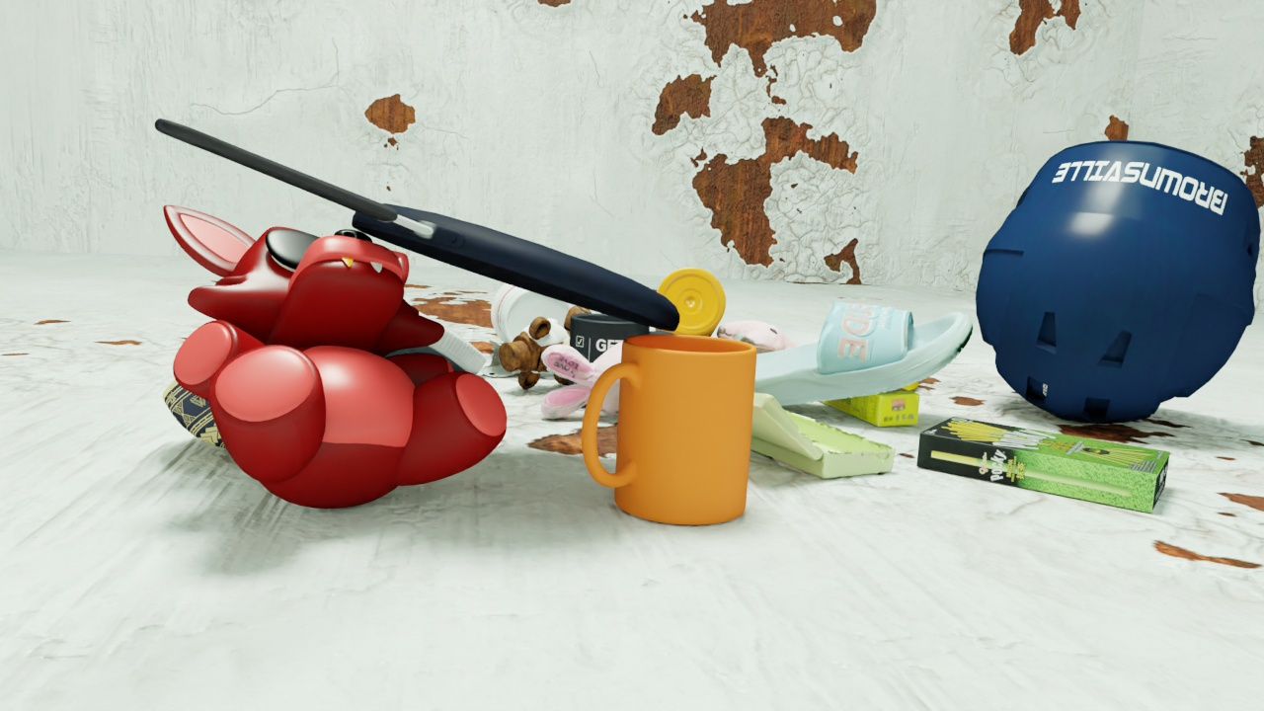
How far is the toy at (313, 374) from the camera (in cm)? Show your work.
Endpoints: (164, 398), (499, 398)
Real size ≈ 18.8 cm
Size in pixels = 499 - 164 = 335 px
Focal length ≈ 910 px
Distance = focal length · real size / size in pixels = 910 · 18.8 / 335 = 51.1 cm
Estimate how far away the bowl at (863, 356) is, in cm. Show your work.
Endpoints: (817, 350), (922, 382)
Real size ≈ 12.0 cm
Size in pixels = √((922 - 817)² + (382 - 350)²) = 110 px
Distance = focal length · real size / size in pixels = 910 · 12.0 / 110 = 99.3 cm
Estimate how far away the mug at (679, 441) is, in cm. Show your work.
Endpoints: (669, 334), (669, 524)
Real size ≈ 10.8 cm
Size in pixels = 524 - 334 = 190 px
Distance = focal length · real size / size in pixels = 910 · 10.8 / 190 = 51.7 cm
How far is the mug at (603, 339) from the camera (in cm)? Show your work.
Endpoints: (645, 326), (607, 413)
Real size ≈ 8.6 cm
Size in pixels = √((645 - 607)² + (413 - 326)²) = 95 px
Distance = focal length · real size / size in pixels = 910 · 8.6 / 95 = 82.4 cm
